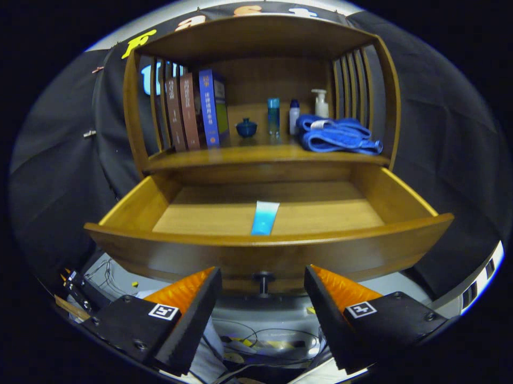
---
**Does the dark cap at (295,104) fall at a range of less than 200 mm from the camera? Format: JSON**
{"estimate": false}

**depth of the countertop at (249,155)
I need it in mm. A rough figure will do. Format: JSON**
{"estimate_mm": 346}

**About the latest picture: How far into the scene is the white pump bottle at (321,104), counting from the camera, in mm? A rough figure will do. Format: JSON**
{"estimate_mm": 453}

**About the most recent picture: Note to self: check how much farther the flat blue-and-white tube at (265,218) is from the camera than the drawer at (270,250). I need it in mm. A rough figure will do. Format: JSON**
{"estimate_mm": 187}

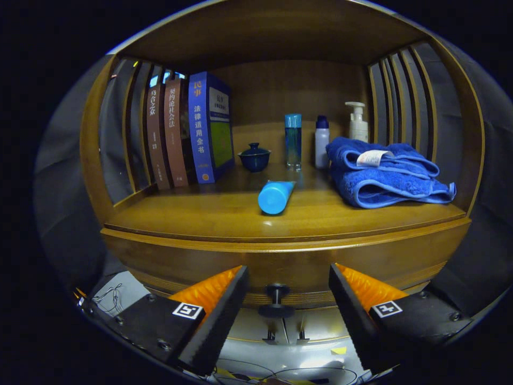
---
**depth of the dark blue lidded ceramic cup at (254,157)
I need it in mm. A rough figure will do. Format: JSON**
{"estimate_mm": 356}

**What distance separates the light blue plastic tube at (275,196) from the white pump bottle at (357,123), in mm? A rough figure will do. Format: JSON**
{"estimate_mm": 298}

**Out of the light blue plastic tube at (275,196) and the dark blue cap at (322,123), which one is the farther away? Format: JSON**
{"estimate": "dark blue cap"}

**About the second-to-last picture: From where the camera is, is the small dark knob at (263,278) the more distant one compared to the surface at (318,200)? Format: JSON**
{"estimate": false}

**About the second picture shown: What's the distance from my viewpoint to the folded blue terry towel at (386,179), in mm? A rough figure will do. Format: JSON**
{"estimate_mm": 159}

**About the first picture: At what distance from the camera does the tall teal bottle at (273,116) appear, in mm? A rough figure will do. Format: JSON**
{"estimate_mm": 489}

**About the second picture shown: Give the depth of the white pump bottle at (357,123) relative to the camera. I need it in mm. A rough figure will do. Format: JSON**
{"estimate_mm": 311}

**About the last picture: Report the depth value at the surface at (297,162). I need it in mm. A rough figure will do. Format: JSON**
{"estimate_mm": 382}

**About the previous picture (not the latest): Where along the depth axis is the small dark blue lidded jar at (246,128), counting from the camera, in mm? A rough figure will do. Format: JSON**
{"estimate_mm": 494}

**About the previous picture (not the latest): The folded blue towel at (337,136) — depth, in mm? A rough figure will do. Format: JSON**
{"estimate_mm": 317}

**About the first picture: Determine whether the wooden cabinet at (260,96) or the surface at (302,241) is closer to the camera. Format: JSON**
{"estimate": "surface at (302,241)"}

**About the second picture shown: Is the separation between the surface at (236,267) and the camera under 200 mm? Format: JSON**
{"estimate": true}

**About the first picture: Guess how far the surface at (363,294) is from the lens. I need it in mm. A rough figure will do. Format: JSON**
{"estimate_mm": 75}

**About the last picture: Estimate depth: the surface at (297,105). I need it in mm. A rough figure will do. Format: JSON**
{"estimate_mm": 402}

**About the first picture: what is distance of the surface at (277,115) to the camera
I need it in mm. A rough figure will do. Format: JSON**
{"estimate_mm": 488}

